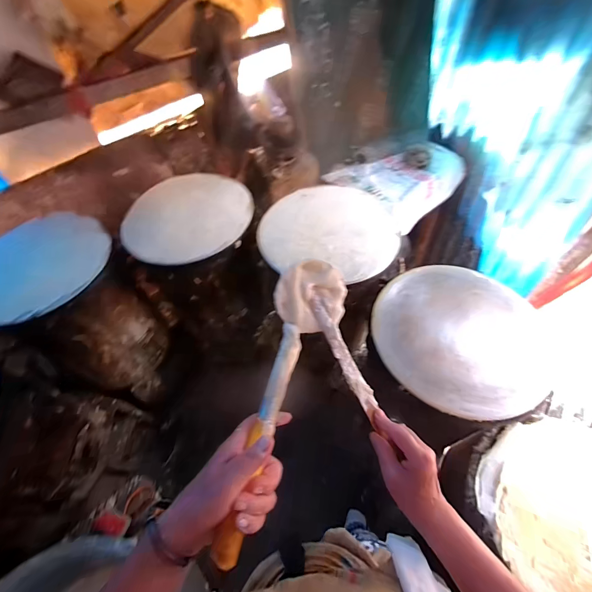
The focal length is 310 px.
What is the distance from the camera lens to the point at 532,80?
91.1 cm

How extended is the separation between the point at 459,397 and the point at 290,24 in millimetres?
1145

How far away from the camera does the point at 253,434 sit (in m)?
0.331

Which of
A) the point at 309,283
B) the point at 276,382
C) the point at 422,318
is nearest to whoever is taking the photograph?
the point at 276,382

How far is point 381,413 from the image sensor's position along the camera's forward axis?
43.0cm

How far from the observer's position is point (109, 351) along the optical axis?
0.966 meters

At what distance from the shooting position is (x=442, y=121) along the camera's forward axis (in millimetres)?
1202

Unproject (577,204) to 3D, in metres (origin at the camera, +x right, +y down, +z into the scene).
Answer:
(0.861, -0.279, 0.954)

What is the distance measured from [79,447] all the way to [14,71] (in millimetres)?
977

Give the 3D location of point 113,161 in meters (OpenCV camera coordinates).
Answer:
(-0.642, -0.473, 1.098)

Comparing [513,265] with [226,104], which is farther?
[513,265]

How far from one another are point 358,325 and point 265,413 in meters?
0.570

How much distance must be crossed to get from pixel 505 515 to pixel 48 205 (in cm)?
153.5

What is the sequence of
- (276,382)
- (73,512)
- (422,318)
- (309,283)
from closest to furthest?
(276,382)
(309,283)
(422,318)
(73,512)

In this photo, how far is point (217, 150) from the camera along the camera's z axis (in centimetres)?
122.0

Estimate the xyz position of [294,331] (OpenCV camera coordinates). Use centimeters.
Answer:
(-0.2, 4.6, 41.2)

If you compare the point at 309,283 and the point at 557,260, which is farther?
the point at 557,260

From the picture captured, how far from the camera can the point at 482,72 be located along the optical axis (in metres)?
1.022

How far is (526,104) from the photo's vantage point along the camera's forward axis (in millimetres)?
950

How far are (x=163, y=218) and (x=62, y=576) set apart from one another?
0.831m

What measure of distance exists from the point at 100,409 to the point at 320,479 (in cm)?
84.7

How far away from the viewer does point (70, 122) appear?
93.9 centimetres
